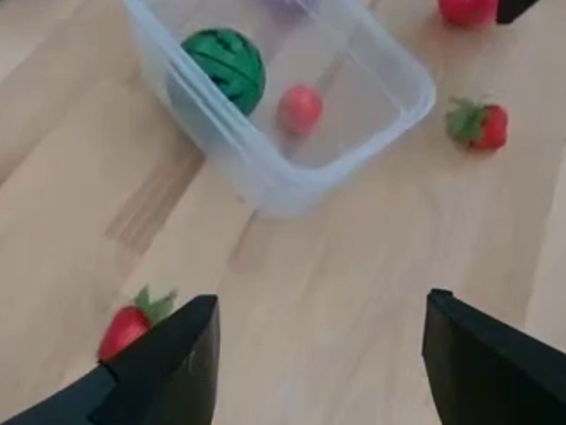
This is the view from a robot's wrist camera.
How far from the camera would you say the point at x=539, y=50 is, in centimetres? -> Looks like 48.9 centimetres.
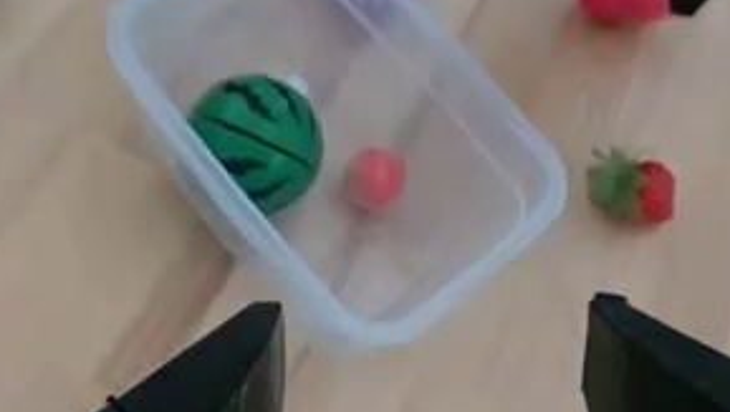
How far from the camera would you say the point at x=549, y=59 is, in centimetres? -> Looks like 45.7 centimetres.
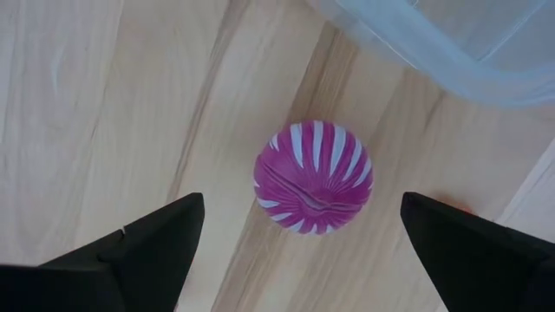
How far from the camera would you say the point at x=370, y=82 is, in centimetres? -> Looks like 14.8 centimetres.
